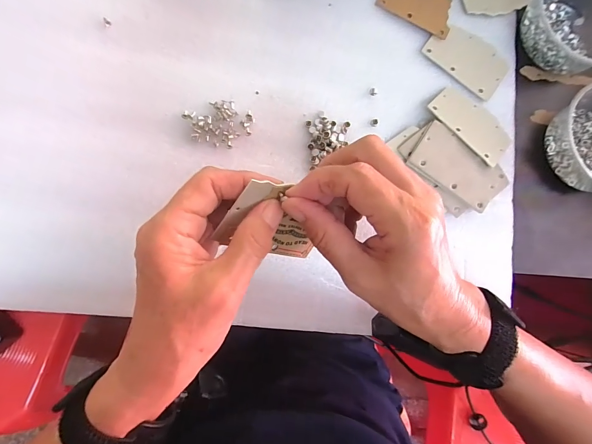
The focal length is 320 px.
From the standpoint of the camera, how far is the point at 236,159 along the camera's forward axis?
0.287 metres

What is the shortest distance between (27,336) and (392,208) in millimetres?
611

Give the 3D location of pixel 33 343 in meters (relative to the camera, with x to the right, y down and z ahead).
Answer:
(-0.417, 0.193, 0.510)

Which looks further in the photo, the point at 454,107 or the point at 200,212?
the point at 454,107

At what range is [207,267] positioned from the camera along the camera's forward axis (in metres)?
0.173

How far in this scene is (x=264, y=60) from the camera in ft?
1.001

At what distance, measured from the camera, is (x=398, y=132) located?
30.9cm

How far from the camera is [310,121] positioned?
0.296 m

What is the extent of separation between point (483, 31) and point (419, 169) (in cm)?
17.8

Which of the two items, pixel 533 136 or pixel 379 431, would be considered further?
pixel 533 136

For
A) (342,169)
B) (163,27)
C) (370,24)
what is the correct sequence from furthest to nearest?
(370,24)
(163,27)
(342,169)

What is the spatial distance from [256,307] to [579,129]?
0.378 m

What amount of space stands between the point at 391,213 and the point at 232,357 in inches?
9.34

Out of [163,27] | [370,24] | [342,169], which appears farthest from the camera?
[370,24]

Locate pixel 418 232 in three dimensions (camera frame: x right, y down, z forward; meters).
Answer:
(0.061, 0.005, 0.160)

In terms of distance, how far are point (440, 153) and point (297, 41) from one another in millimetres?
175

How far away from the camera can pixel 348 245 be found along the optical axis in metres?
0.187

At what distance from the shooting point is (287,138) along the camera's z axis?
294 millimetres

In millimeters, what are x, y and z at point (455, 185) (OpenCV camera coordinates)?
(147, -33, 297)

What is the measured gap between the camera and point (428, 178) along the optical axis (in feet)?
0.981

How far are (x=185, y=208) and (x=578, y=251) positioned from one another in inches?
15.59

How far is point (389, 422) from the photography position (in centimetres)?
34.2

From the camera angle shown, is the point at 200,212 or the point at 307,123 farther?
the point at 307,123
